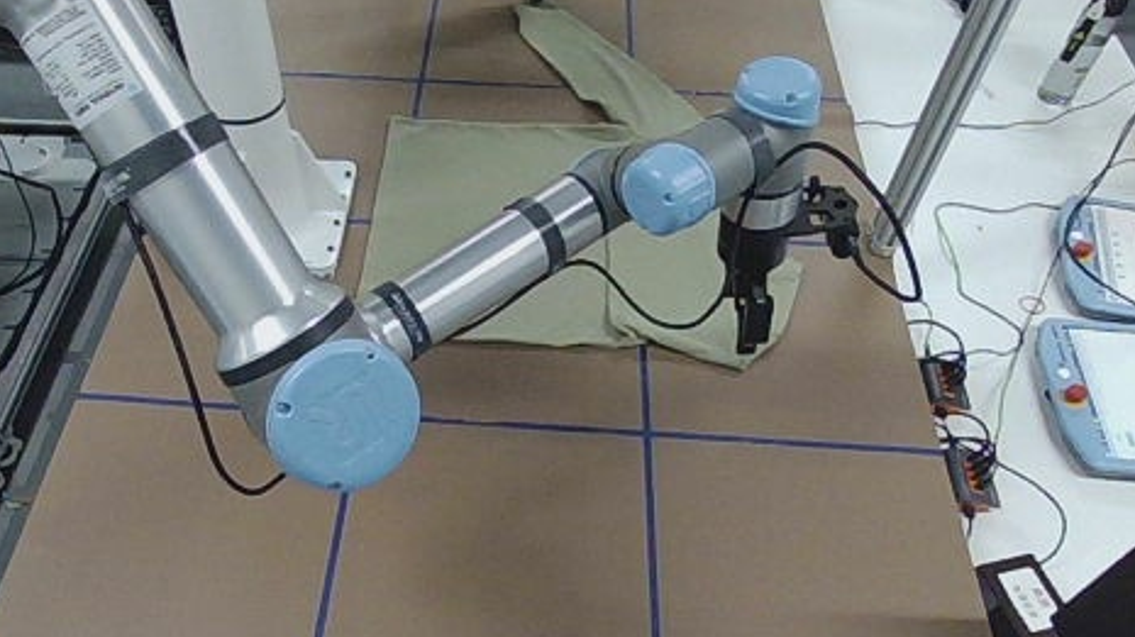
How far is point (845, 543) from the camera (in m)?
1.144
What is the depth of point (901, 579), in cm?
111.2
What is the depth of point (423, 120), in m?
1.639
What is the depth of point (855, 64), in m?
1.937
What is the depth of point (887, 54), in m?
1.963
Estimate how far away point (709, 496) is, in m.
1.184
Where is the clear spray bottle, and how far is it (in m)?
(1077, 50), 1.771 m
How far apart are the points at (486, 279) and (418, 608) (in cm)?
43.3
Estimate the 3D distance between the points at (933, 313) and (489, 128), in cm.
82.8
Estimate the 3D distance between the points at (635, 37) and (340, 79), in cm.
59.9
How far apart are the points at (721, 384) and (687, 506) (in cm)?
21.9
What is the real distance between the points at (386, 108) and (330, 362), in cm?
117.6
